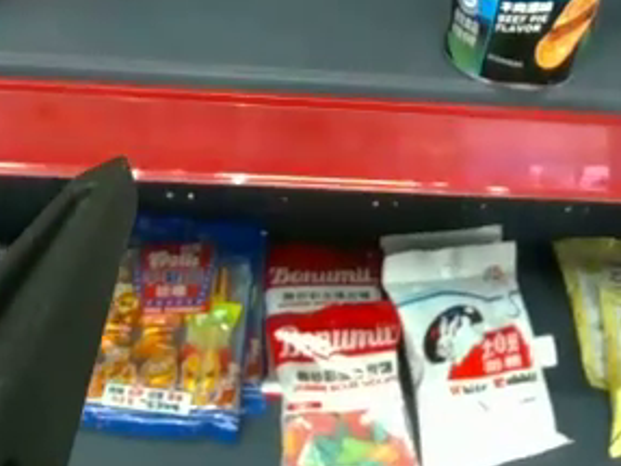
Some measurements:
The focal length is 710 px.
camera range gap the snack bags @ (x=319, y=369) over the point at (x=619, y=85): 32 cm
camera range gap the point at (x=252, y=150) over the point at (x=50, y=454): 21 cm
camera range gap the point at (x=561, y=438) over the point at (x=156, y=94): 34 cm
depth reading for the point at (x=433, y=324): 66 cm
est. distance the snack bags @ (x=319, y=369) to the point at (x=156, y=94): 39 cm
